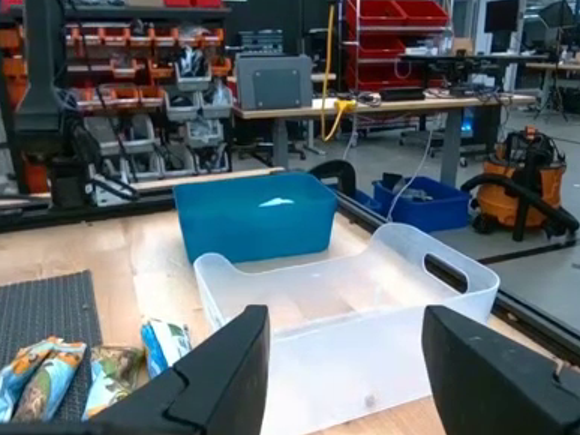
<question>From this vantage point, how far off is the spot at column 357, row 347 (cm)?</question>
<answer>28.3 centimetres</answer>
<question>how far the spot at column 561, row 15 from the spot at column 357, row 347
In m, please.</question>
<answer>5.067 metres</answer>
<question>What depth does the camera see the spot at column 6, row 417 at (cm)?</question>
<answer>30.2 centimetres</answer>
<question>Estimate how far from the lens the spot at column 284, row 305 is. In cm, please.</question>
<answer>46.0 centimetres</answer>
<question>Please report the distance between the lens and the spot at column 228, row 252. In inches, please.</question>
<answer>21.6 inches</answer>
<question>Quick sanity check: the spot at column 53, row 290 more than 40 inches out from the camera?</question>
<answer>No</answer>
